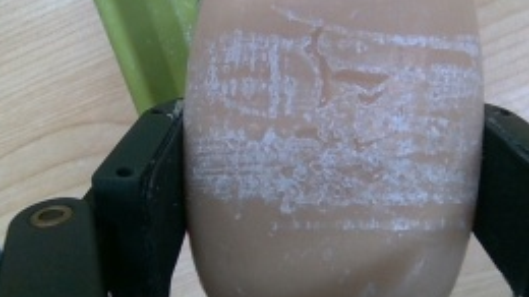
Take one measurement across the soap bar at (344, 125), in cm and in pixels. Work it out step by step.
True size ≈ 5.1 cm
Endpoints: (186, 115), (480, 135)
Size in pixels = √((480 − 186)² + (135 − 115)²) = 295 px
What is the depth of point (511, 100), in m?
0.178
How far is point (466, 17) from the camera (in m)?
0.073
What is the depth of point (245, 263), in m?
0.075
